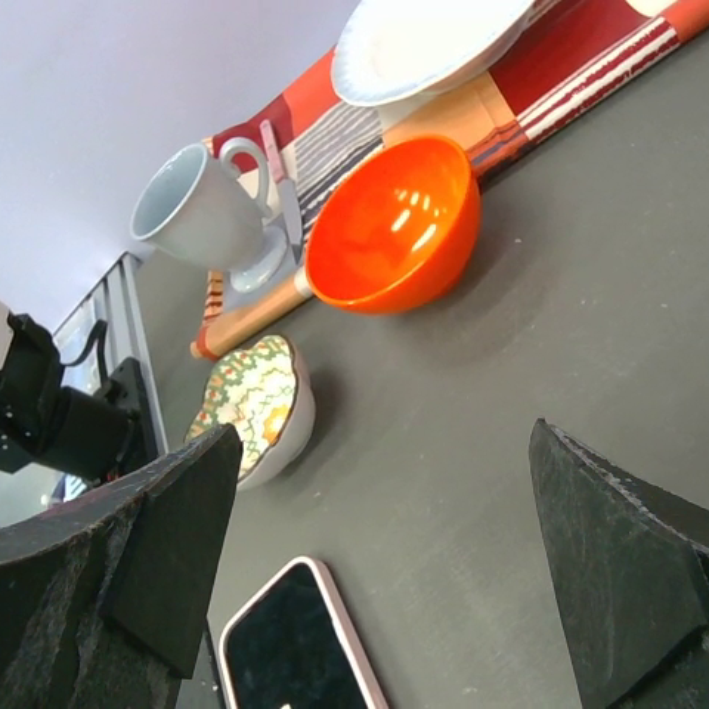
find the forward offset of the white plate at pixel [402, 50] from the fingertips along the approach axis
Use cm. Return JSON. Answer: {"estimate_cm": 41.1}
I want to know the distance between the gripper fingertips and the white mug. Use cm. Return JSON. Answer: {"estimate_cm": 31.5}
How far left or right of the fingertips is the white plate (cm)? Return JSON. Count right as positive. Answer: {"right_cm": 0.7}
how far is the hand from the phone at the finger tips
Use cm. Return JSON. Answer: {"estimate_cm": 18.7}
